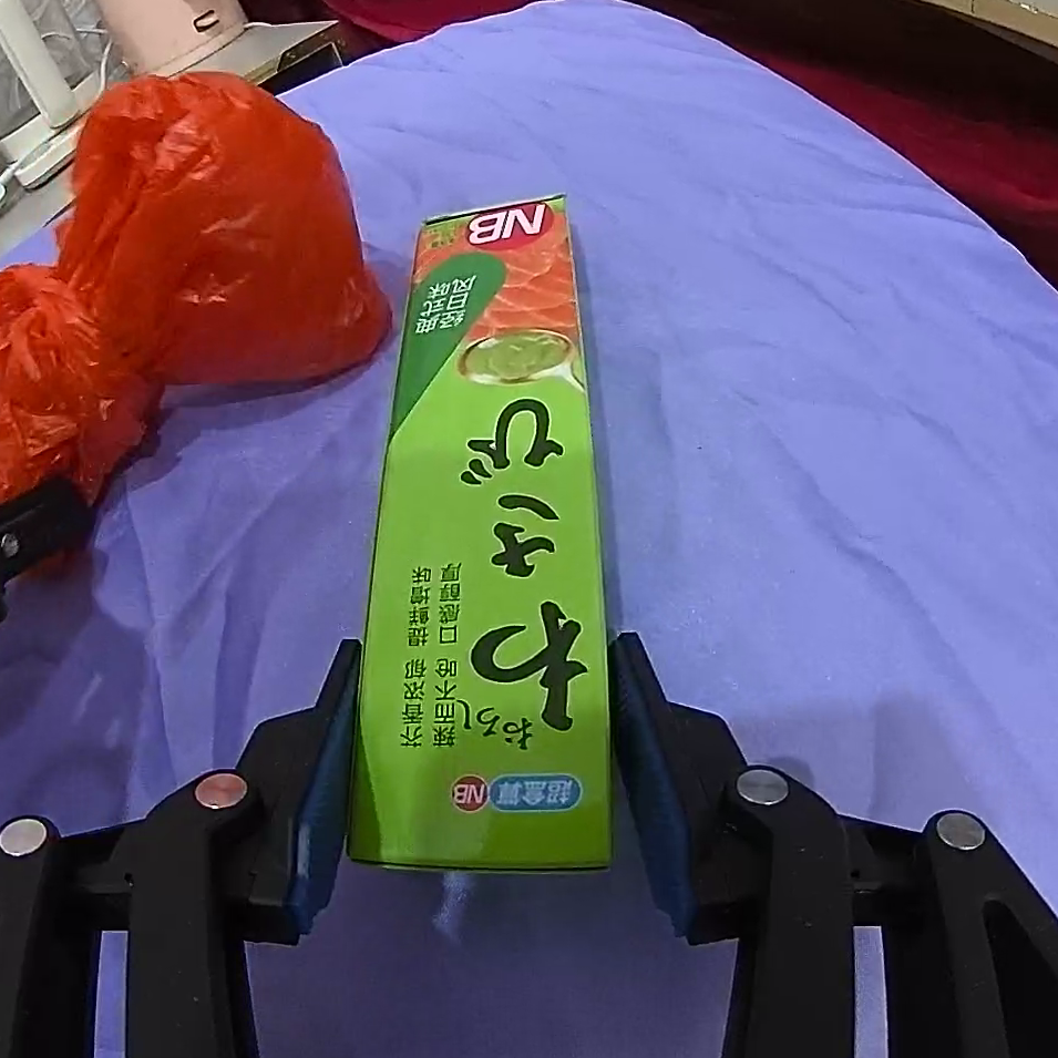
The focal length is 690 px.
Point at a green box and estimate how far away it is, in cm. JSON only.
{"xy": [481, 748], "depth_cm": 9.6}
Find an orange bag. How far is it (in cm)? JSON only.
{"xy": [209, 243], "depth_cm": 14.3}
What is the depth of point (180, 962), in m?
0.048
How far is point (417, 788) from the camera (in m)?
0.094
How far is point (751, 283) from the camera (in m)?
0.170
